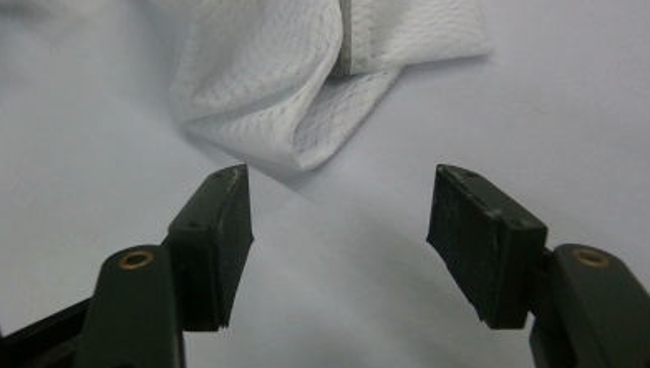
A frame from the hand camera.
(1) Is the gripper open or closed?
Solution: The gripper is open.
(2) I'm wondering how far the fabric located at <319, 148> is from the point at <329, 217>. No need to be exact. Say it as you would aloud.
Solution: three centimetres
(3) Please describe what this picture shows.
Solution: The picture shows the two dark jaws of a gripper in front of a pale surface, on which a crumpled piece of white, textured, mesh-like fabric lies.
(4) Which has the larger depth value, the fabric located at <319, 148> or the point at <460, 249>?
Solution: the fabric located at <319, 148>
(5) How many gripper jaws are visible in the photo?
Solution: Two gripper jaws are visible.
